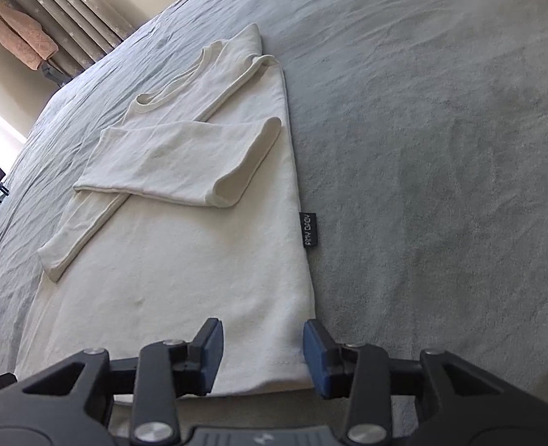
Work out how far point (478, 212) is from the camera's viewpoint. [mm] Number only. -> 156
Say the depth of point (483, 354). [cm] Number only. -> 11.9
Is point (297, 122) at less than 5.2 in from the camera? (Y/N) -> N.
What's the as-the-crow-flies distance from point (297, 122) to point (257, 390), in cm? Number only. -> 19.9
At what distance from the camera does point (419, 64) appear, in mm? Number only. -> 243
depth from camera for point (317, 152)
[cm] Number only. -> 24.3
